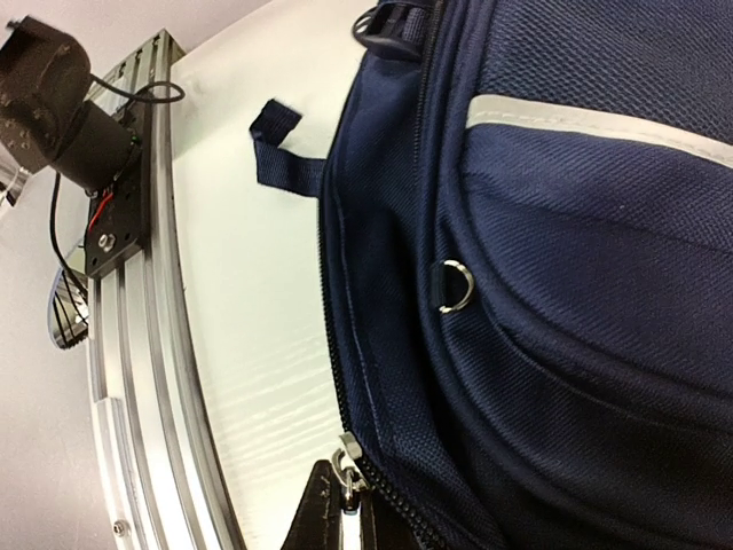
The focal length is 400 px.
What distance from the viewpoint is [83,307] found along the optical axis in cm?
25.8

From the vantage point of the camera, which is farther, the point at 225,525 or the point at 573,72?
the point at 225,525

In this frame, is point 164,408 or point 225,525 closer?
point 225,525

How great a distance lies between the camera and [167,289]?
23.4cm

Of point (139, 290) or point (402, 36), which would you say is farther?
point (139, 290)

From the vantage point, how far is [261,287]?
0.716 ft

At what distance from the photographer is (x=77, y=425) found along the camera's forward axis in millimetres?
221

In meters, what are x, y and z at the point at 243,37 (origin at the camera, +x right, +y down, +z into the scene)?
(-0.116, -0.241, 0.338)

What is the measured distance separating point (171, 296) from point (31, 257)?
258 mm

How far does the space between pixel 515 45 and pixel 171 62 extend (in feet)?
1.377

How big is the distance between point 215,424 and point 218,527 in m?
0.058

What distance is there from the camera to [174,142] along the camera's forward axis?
1.001 feet

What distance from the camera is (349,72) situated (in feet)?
0.850

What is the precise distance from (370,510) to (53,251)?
0.398m

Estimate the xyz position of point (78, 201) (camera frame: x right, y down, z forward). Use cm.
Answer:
(-28.8, -7.7, 33.1)

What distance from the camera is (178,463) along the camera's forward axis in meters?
0.186

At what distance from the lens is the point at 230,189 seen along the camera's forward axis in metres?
0.255

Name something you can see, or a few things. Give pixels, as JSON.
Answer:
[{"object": "small metal D-ring", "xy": [455, 287]}]
